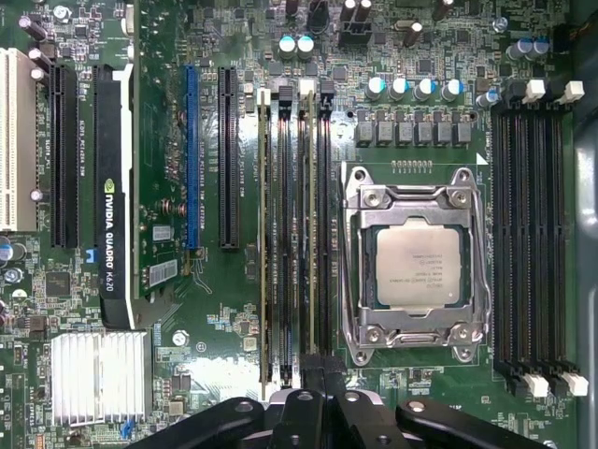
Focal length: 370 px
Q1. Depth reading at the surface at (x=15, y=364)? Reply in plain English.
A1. The surface at (x=15, y=364) sits about 7.3 inches away.

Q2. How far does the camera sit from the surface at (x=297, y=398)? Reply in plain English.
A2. Close to 4.3 inches.

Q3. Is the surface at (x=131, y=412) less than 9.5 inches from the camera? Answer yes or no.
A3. Yes.

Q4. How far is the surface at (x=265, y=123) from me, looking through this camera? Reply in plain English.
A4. Depth: 7.2 inches.

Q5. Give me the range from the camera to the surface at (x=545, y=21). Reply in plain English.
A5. About 7.9 inches.

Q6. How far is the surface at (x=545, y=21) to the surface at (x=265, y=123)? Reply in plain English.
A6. roughly 6.5 inches

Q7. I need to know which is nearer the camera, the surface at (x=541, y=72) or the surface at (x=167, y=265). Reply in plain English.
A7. Looks like the surface at (x=167, y=265).

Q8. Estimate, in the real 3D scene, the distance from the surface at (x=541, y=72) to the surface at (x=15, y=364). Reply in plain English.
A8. About 12.4 inches.

